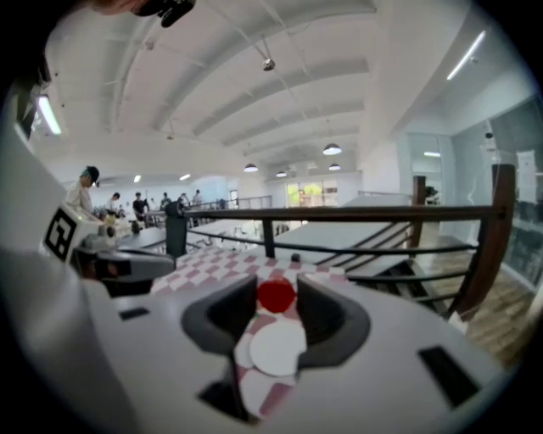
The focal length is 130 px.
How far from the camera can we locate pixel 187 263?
0.693 meters

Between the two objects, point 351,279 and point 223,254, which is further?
point 223,254

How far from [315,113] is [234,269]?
4.598 meters

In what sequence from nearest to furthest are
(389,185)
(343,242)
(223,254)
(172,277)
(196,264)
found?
(172,277), (196,264), (223,254), (343,242), (389,185)

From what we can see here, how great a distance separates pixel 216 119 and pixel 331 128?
4.009 meters

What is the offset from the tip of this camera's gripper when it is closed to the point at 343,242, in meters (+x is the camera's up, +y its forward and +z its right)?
(-0.395, 1.795, 1.128)

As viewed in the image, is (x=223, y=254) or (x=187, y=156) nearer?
(x=223, y=254)

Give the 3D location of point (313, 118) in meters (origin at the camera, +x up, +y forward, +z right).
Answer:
(3.006, 3.341, 1.230)

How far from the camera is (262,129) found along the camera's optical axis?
4164mm

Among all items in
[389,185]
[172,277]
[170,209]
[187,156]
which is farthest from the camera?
[187,156]

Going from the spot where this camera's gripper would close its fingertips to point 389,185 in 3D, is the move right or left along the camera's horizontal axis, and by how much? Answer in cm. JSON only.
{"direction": "right", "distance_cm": 286.2}

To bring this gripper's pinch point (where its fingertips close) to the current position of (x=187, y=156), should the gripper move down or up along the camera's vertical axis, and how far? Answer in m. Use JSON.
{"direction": "up", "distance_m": 2.143}

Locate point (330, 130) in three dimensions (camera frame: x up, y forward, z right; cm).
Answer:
(320.7, 415.8, 216.2)

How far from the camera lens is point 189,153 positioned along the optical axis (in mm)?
3884

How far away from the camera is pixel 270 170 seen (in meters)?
6.379

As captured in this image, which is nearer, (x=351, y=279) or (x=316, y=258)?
(x=351, y=279)

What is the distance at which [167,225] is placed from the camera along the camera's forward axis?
1.075m

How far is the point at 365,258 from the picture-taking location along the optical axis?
1.663 m

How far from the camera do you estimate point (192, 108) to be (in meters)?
2.531

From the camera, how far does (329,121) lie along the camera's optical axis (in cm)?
356.6

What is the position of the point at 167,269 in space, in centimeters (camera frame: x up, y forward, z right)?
(-7.2, 13.3, -14.1)

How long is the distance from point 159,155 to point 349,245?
5682 millimetres

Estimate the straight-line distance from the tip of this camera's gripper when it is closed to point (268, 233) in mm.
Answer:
692

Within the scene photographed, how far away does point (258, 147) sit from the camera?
5.401m

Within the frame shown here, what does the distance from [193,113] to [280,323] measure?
15.494ft

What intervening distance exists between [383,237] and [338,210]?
1662 mm

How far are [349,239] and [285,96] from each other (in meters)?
3.746
